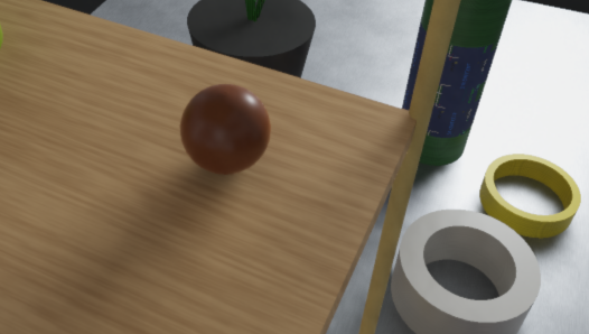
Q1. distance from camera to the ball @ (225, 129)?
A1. 26.2 cm.

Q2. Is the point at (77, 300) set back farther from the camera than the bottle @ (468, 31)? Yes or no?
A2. No.

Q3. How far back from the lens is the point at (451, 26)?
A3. 28.6 cm.

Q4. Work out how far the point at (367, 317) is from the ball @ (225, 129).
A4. 23.8 cm.

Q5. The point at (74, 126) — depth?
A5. 30.7 cm.

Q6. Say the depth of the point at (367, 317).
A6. 45.2 cm.

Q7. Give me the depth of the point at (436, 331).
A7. 52.1 cm.

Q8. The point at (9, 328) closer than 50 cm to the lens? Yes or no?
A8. Yes.

